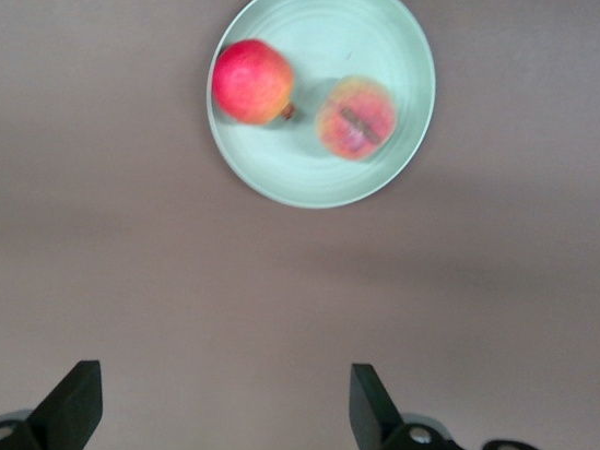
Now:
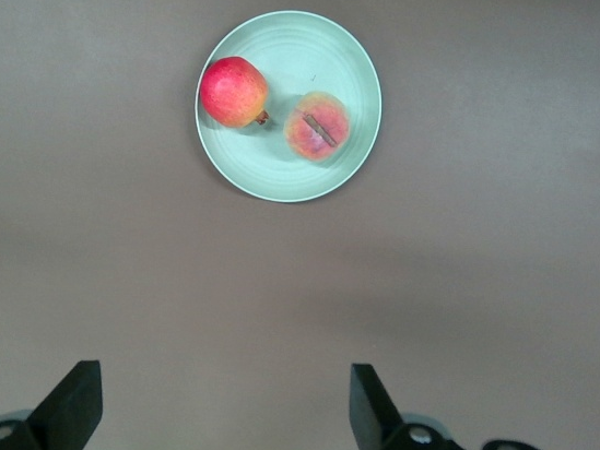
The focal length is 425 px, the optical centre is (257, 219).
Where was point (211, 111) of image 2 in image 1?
[227, 108]
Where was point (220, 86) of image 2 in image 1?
[235, 79]
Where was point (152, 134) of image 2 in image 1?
[161, 135]
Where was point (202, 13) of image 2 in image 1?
out of view
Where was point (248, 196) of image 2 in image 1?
[276, 199]
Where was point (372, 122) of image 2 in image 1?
[422, 107]
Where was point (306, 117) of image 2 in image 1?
[343, 111]
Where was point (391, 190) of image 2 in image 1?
[446, 185]
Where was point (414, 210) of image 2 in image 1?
[473, 207]
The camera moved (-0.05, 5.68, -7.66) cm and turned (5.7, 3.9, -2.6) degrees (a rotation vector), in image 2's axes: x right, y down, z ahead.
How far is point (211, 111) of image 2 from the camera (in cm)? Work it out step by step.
Same point in image 1: (227, 108)
Lens distortion: small
With the camera's turn undone = (227, 108) rotated by (-5.7, -3.9, 2.6) degrees = (203, 150)
Parallax in y = 150 − 111 = 39 px
Pixels from centre = 150 − 219 = -69 px
Depth = (focal length × move down − pixels from centre × move ahead) ÷ parallax = (425 × 5.68 − (-69) × (-7.66)) ÷ 39 = (2414 − 528.54) ÷ 39 = 1885.46 ÷ 39 = 48.3 cm
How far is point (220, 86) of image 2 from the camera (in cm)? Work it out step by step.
Same point in image 1: (235, 79)
Lens distortion: small
With the camera's turn undone = (235, 79) rotated by (-5.7, -3.9, 2.6) degrees = (212, 122)
Parallax in y = 122 − 86 = 36 px
Pixels from centre = 122 − 219 = -97 px
Depth = (focal length × move down − pixels from centre × move ahead) ÷ parallax = (425 × 5.68 − (-97) × (-7.66)) ÷ 36 = (2414 − 743.02) ÷ 36 = 1670.98 ÷ 36 = 46.4 cm
